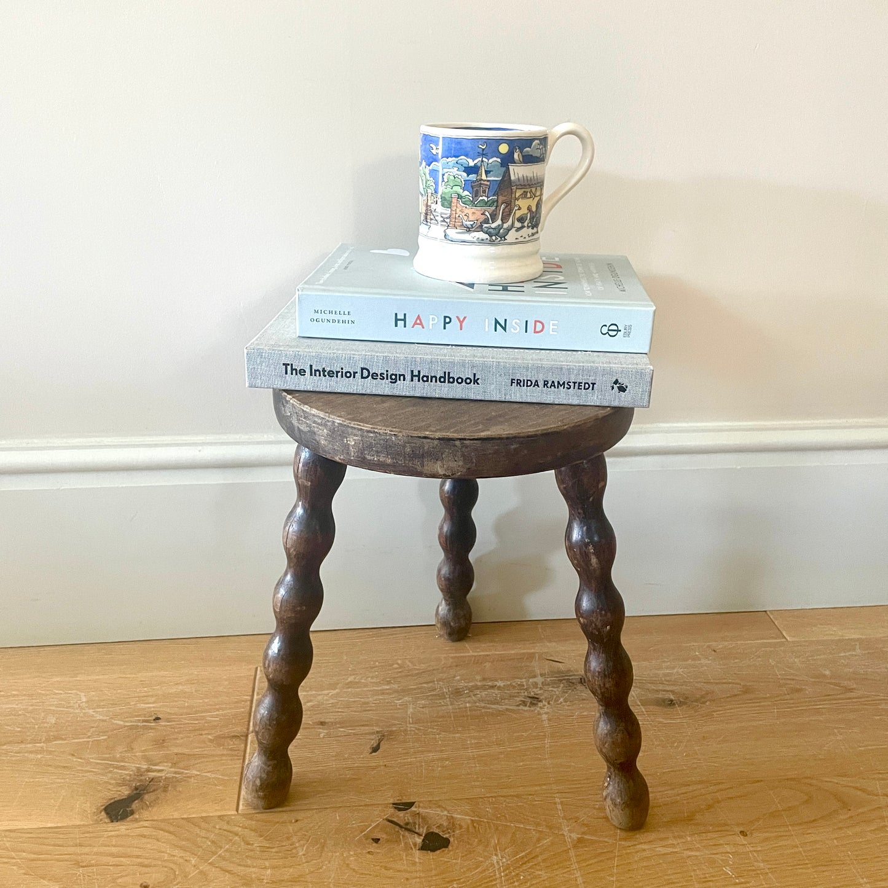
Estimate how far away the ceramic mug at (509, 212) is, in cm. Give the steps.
Edge pixels: (419, 163), (592, 163)
Real size ≈ 13.0 cm
Size in the image = 592 − 419 = 173 px
Focal length ≈ 810 px
Depth = focal length × real size ÷ size in the image = 810 × 13.0 ÷ 173 = 60.9 cm
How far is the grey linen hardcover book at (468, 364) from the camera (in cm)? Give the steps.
Edge pixels: (247, 344), (653, 367)
Real size ≈ 28.3 cm
Size in the image = √((653 − 247)² + (367 − 344)²) = 407 px
Depth = focal length × real size ÷ size in the image = 810 × 28.3 ÷ 407 = 56.3 cm
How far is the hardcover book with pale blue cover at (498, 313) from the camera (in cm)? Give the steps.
Edge pixels: (297, 291), (655, 307)
Real size ≈ 25.6 cm
Size in the image = √((655 − 297)² + (307 − 291)²) = 358 px
Depth = focal length × real size ÷ size in the image = 810 × 25.6 ÷ 358 = 57.9 cm
